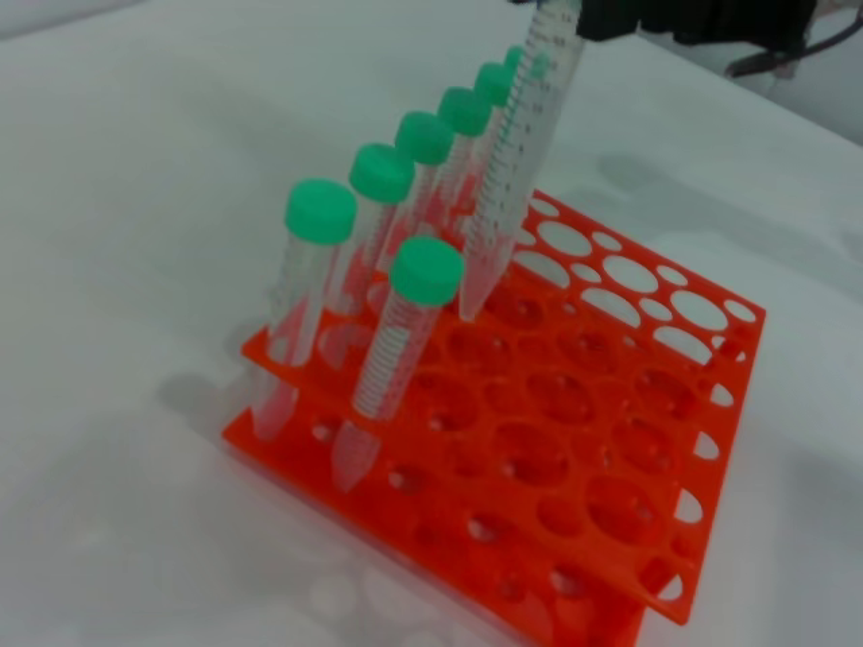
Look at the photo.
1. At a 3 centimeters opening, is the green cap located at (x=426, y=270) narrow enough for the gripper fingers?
yes
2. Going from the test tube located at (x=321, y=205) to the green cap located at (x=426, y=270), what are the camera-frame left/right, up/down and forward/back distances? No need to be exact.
right 3 centimeters; down 2 centimeters; back 1 centimeter
